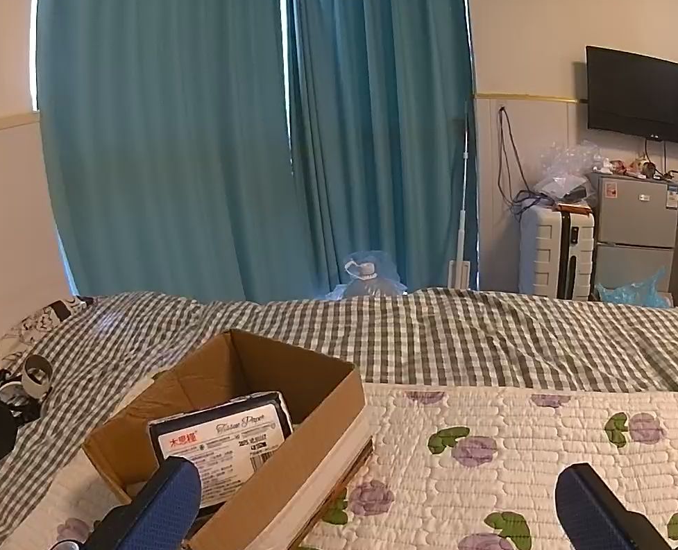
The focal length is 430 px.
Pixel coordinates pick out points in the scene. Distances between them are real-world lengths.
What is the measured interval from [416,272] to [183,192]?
1.358 m

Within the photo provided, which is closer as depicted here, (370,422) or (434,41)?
(370,422)

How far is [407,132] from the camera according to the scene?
6.923ft

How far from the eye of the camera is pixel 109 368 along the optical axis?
2.214 feet

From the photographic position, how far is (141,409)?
0.386 m

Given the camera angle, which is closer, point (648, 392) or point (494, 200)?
point (648, 392)

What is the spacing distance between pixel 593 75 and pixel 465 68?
2.121ft

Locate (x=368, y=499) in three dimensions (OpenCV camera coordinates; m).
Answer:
(0.024, 0.206, 0.355)

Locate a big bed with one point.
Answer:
[520, 330]

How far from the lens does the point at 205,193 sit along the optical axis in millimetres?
1494

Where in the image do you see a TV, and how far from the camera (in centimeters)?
[647, 97], 155.4 centimeters

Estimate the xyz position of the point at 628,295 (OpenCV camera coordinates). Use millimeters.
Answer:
(1100, 41, 1371)

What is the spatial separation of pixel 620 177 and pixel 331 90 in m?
1.484

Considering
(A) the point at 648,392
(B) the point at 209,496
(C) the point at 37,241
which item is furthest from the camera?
(C) the point at 37,241

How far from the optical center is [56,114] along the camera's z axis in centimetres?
85.7

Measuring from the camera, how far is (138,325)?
2.585ft

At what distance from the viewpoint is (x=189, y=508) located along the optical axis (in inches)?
3.71

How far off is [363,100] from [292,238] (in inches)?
32.24

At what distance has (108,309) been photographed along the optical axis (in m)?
0.865
